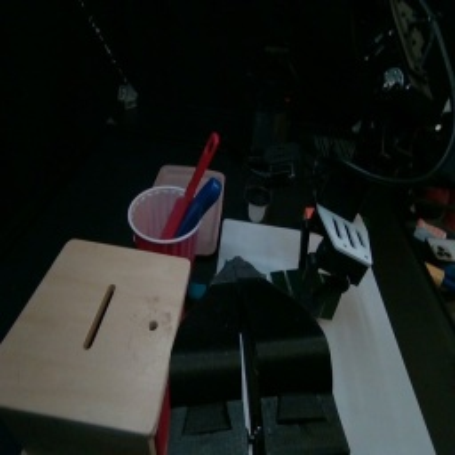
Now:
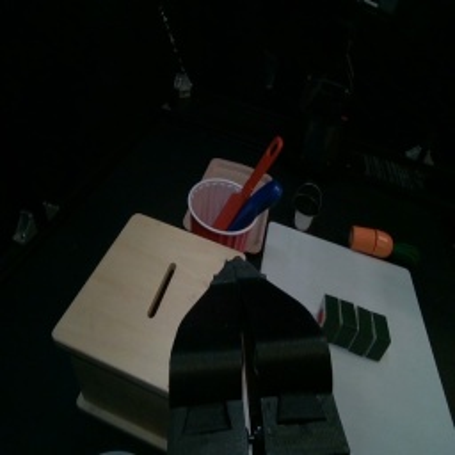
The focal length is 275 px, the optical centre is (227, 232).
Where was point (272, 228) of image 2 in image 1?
[227, 225]
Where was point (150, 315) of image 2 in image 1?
[86, 347]
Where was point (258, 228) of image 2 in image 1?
[212, 228]
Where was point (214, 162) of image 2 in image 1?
[163, 170]
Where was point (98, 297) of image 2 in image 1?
[26, 341]
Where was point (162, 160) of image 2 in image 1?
[108, 177]
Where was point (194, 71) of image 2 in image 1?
[138, 81]
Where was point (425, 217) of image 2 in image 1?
[374, 186]
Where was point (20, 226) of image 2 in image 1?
out of view
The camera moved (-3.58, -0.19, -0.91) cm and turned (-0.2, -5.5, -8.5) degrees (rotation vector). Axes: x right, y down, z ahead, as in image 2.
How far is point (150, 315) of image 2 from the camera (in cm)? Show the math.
Match in image 1: (86, 347)
Lens distortion: small, but non-square pixels can throw off triangulation
Depth: about 26.2 cm
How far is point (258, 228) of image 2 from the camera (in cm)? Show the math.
Match in image 1: (212, 228)
Lens distortion: small
Without the rotation = (212, 228) rotated by (0.2, 5.5, 8.5) degrees = (239, 227)
Shift in x = 239 - 258 = -19 px
Pixels from centre = 239 - 227 = 12 px
Depth = (focal length * move right - pixels from centre * move ahead) / shift = (275 * (-3.58) - 12 * (-0.91)) / (-19) = (-984.5 - (-10.92)) / (-19) = -973.58 / (-19) = 51.2 cm
